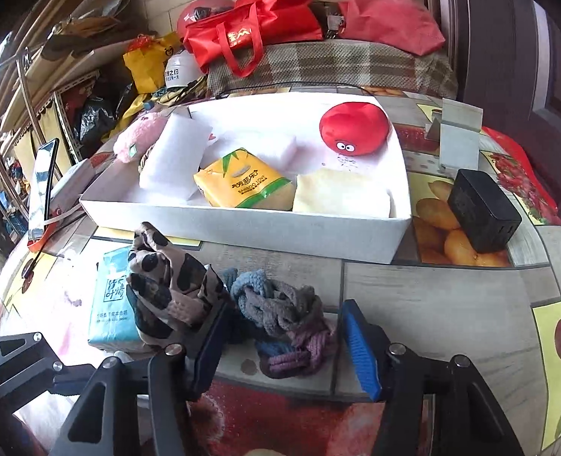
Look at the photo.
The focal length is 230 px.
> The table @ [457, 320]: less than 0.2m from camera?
yes
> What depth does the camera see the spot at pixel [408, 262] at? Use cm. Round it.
14cm, roughly.
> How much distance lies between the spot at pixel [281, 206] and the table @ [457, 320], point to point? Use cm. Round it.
The distance is about 14cm.
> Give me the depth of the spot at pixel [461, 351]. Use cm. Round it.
The depth is 9cm.
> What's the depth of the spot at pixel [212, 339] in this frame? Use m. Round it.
Around 0.08m.
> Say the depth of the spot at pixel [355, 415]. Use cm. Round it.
The camera is 8cm from the spot at pixel [355, 415].
